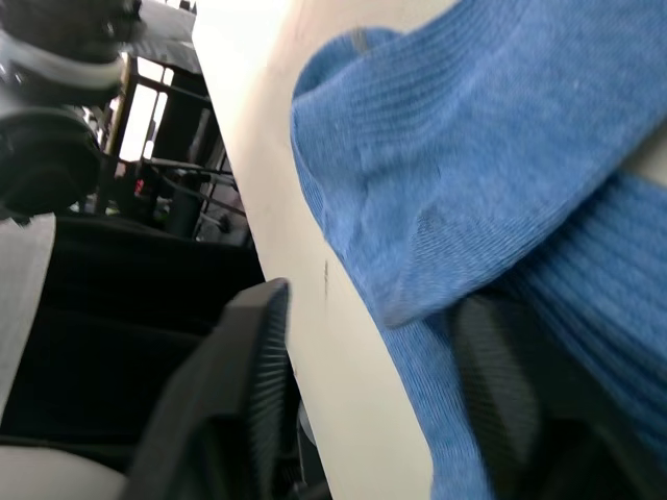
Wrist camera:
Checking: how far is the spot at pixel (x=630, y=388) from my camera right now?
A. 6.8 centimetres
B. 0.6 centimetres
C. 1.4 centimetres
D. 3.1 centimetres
A
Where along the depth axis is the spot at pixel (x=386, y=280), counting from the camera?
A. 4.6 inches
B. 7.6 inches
A
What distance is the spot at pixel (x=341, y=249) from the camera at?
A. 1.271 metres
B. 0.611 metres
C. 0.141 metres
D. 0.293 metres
C
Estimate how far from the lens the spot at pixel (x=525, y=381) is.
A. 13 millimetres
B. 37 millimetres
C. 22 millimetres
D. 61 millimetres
D
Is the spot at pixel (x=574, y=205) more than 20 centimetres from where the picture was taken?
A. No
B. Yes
A
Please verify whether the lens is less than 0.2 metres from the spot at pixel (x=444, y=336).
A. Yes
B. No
A
